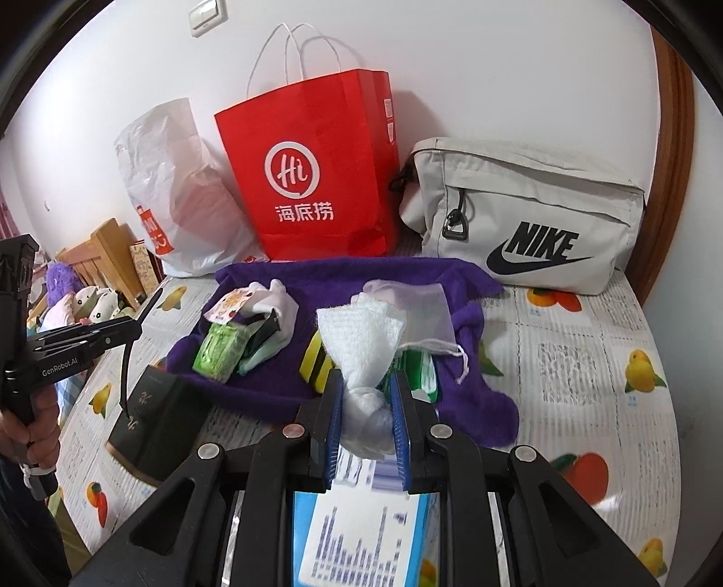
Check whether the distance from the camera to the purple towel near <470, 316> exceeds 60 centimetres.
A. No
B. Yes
A
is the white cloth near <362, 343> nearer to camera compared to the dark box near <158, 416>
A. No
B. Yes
B
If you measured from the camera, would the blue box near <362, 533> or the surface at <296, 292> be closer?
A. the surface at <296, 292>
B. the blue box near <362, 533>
B
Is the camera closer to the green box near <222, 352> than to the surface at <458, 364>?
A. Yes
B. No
B
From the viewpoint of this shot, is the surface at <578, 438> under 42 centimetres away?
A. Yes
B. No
A
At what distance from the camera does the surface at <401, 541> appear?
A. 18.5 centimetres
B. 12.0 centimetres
B
